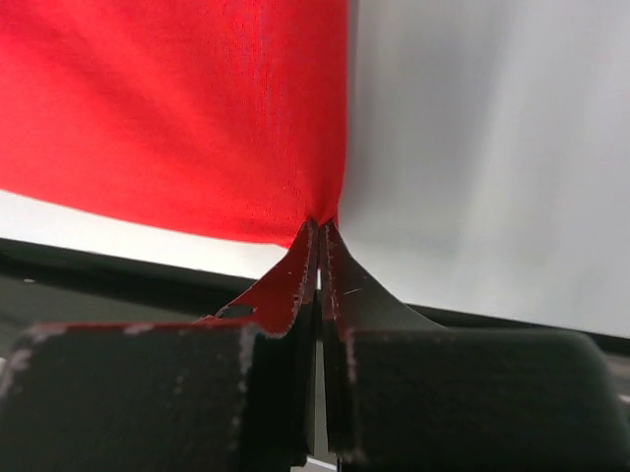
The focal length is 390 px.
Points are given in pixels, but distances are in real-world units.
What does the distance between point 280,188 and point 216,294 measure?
79 mm

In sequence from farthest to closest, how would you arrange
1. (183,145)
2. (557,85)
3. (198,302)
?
(198,302), (183,145), (557,85)

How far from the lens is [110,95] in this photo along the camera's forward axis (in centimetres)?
14.8

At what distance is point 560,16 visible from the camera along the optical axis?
0.10 meters

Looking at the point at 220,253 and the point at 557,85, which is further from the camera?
the point at 220,253

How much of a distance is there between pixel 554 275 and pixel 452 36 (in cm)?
8.5

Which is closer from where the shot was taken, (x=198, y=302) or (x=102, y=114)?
(x=102, y=114)

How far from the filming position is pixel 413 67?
115 mm

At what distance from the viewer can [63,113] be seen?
6.21 inches

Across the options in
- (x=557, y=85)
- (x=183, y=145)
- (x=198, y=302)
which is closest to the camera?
(x=557, y=85)

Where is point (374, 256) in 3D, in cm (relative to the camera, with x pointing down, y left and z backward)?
(0.7, -2.2, -15.3)

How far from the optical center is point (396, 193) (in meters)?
0.14

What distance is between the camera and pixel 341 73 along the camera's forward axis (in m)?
0.12

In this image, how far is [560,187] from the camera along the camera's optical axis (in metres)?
0.12

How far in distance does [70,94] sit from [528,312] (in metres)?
0.20

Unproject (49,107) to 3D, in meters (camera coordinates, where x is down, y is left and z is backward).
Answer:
(-0.054, 0.112, -0.158)

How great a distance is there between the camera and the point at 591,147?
0.11m

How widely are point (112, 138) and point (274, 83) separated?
7.9cm

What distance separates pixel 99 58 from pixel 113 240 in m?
0.10

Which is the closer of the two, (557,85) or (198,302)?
(557,85)

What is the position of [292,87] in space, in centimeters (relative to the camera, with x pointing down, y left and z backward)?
(-4.9, 0.9, -12.3)

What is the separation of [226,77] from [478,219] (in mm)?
98

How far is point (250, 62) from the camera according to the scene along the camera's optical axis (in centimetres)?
12.2
